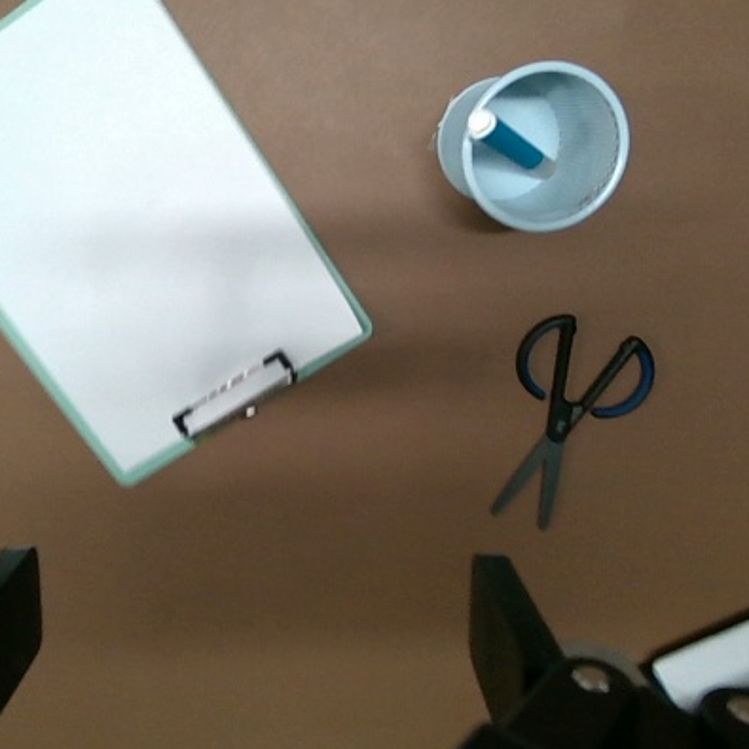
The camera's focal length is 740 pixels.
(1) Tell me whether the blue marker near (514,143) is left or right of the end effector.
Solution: right
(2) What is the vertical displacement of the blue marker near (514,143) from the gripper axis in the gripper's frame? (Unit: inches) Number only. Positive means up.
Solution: 5
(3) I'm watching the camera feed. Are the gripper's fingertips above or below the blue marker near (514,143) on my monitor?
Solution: below
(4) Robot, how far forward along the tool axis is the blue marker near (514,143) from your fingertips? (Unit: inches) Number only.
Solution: 10
